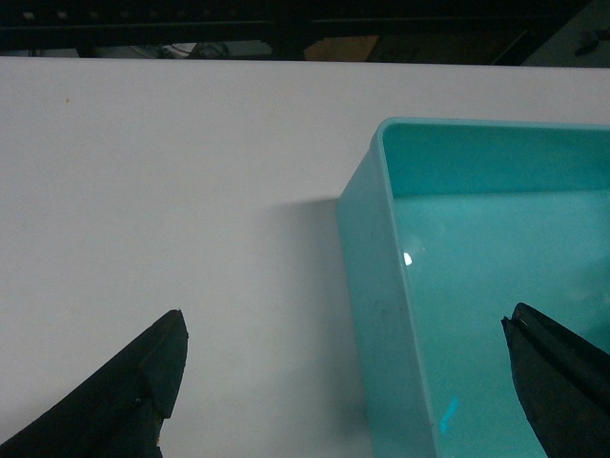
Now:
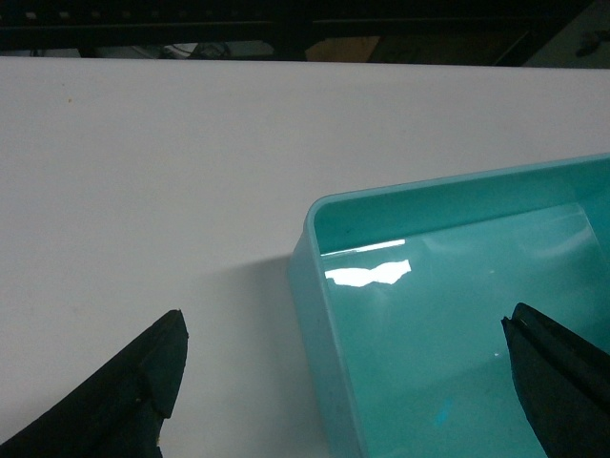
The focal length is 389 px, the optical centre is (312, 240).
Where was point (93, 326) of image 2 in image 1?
[94, 326]
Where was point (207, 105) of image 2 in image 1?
[205, 103]
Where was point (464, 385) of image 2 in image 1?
[471, 381]
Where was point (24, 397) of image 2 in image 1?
[23, 398]
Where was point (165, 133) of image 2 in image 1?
[164, 131]
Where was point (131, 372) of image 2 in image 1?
on the gripper
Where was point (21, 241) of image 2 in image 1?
[20, 241]
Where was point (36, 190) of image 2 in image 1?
[35, 189]
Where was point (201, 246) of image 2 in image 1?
[202, 244]
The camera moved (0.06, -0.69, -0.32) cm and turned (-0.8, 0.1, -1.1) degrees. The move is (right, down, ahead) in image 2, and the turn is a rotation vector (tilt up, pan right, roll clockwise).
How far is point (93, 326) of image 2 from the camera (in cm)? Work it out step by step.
In image 1: (94, 326)
Lens distortion: small
Without the rotation = (94, 326) rotated by (0.8, -0.1, 1.1) degrees = (92, 316)
Disparity in y = 316 - 326 = -10 px
Pixels from centre = 316 - 240 = 76 px
Depth = (focal length * move down - pixels from centre * move ahead) / disparity = (389 * (-0.69) - 76 * (-0.32)) / (-10) = (-268.41 - (-24.32)) / (-10) = -244.09 / (-10) = 24.4 cm
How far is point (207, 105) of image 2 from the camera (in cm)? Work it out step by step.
In image 1: (205, 103)
Lens distortion: small
Without the rotation = (205, 103) rotated by (0.8, -0.1, 1.1) degrees = (206, 95)
Disparity in y = 95 - 105 = -10 px
Pixels from centre = 95 - 240 = -145 px
Depth = (focal length * move down - pixels from centre * move ahead) / disparity = (389 * (-0.69) - (-145) * (-0.32)) / (-10) = (-268.41 - 46.4) / (-10) = -314.81 / (-10) = 31.5 cm
